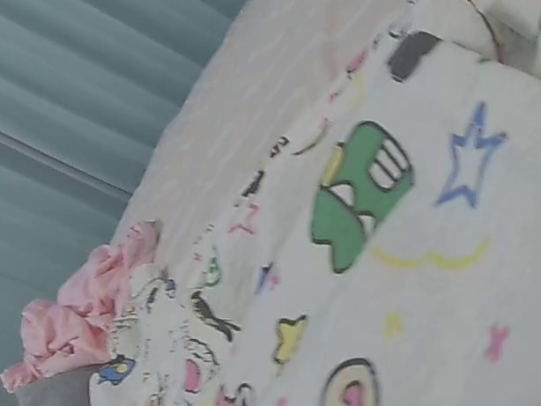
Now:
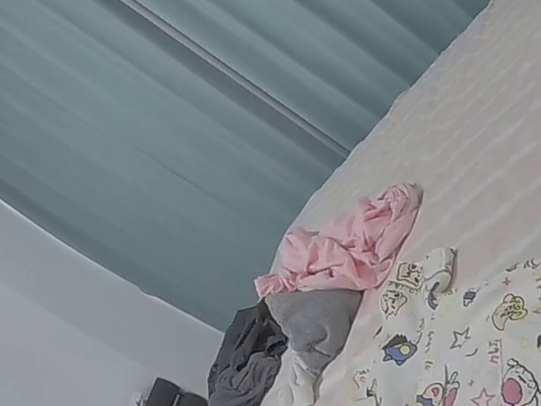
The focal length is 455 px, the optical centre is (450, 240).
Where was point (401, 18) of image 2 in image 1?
[166, 41]
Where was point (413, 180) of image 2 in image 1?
[154, 216]
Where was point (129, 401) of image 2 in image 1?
out of view
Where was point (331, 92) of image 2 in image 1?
[106, 136]
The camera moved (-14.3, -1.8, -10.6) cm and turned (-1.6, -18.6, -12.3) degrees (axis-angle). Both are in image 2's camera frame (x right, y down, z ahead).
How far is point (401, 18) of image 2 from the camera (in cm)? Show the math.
Match in image 1: (166, 41)
Lens distortion: too large to triangulate
Depth by eye ≈ 156.8 cm
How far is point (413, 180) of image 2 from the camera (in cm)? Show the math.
Match in image 1: (154, 216)
Lens distortion: too large to triangulate
Depth by eye ≈ 86.2 cm
